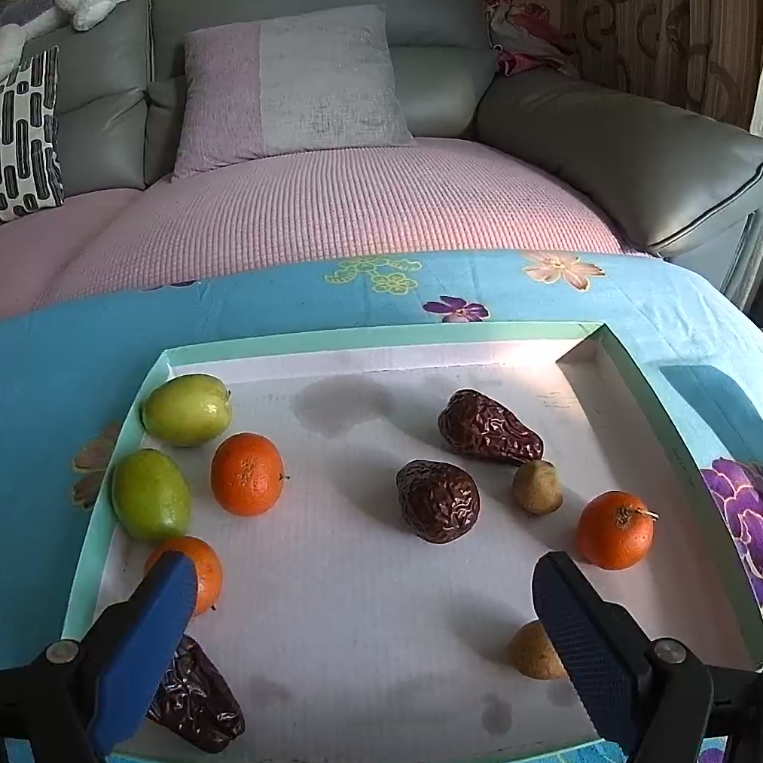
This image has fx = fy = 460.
Query: Which of the small tan fruit seen at (x=529, y=651) or the dark fruit seen at (x=474, y=424) would a ball rolled straight from the camera at constant speed hit first, if aimed at each in turn? Format: JSON
Result: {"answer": "the small tan fruit"}
Query: Pushing the small tan fruit seen at (x=529, y=651) from its left side in the image, would it travel toward the middle or the edge of the photo? Format: JSON
Result: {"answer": "the edge"}
